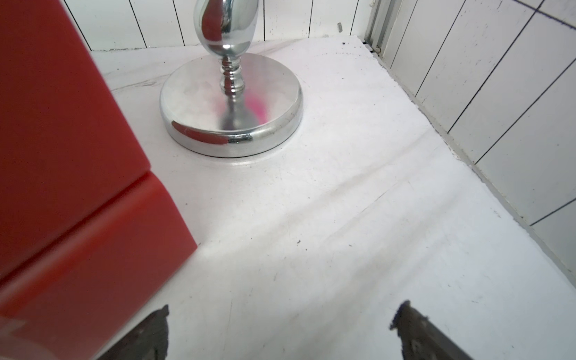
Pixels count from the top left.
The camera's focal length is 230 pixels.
Question: pixel (175, 84) vs pixel (244, 262), which is further away
Reply in plain English.
Answer: It's pixel (175, 84).

Question: how far apart pixel (373, 144) and pixel (492, 339)
Reply in plain English.
Answer: Straight line: 6.7 inches.

Question: Depth-wise, which is further back, pixel (373, 144) or pixel (31, 174)? Reply in plain English.
Answer: It's pixel (373, 144).

Question: distance from pixel (31, 174) to pixel (183, 116)? Reply in plain English.
Answer: Roughly 6.5 inches.

Question: From this vantage point, how far off is pixel (183, 116)? Reply in plain English.
Answer: Roughly 8.9 inches.

Question: please estimate depth for pixel (292, 352)
Reply in plain English.
Answer: I'd estimate 5.1 inches.

